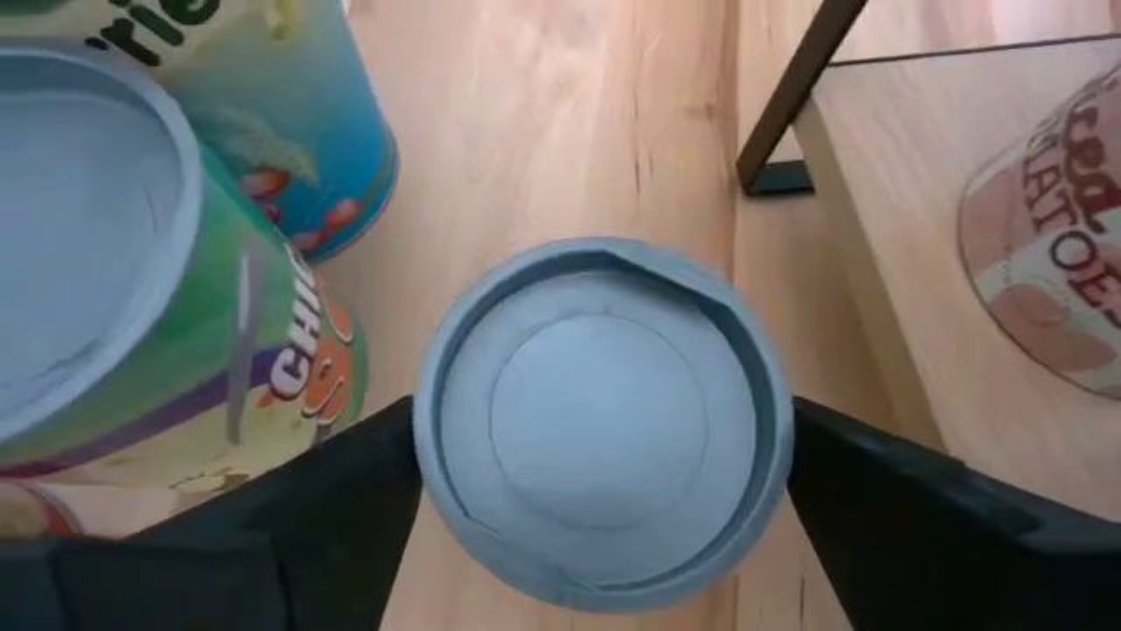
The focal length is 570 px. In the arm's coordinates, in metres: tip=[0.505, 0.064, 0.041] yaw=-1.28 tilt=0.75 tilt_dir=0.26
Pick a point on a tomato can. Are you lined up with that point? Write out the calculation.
Tomato can: pixel (1051, 228)
Where the gripper would land if it went straight down: (609, 414)
Error right in the image ≈ 0.080 m
Error up in the image ≈ 0.030 m
Image right, in the arm's axes = (cos(yaw), sin(yaw)) = (cos(-1.28), sin(-1.28)) = (0.287, -0.958)
Image up, in the arm's axes = (-sin(yaw), cos(yaw)) = (0.958, 0.287)
Move = error right × image right + error up × image up = 0.080 × (0.287, -0.958) + 0.030 × (0.958, 0.287) = (0.052, -0.068) m
New position = tip + move = (0.505, 0.064) + (0.052, -0.068) = (0.557, -0.004) m
Distance to move = √(0.052² + (-0.068)²) = 0.086 m
Lined up (within 0.02 m)? 0.086 ≥ 0.02, so no
